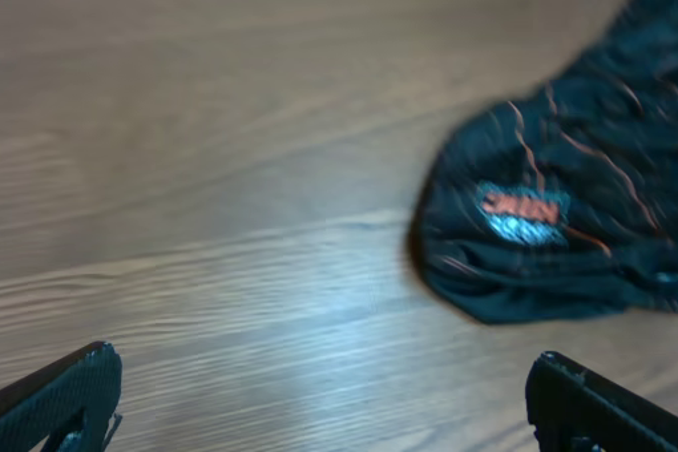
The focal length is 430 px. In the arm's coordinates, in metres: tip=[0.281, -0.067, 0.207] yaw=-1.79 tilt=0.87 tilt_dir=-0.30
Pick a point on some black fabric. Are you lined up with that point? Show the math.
Black fabric: at (584, 210)
Spot straight below the gripper: (293, 389)
Gap right in the picture: about 0.227 m
Gap up in the picture: about 0.135 m
Picture right, in the arm's axes = (cos(yaw), sin(yaw)) = (cos(-1.79), sin(-1.79)) = (-0.217, -0.976)
Picture up, in the arm's axes = (-sin(yaw), cos(yaw)) = (0.976, -0.217)
Move = gap right * picture right + gap up * picture up = 0.227 * (-0.217, -0.976) + 0.135 * (0.976, -0.217) = (0.083, -0.251) m
Goal = tip + move = (0.281, -0.067) + (0.083, -0.251) = (0.364, -0.318) m
Distance to move = sqrt(0.083^2 + (-0.251)^2) = 0.264 m
Lined up (within 0.02 m)? 0.264 >= 0.02, so no
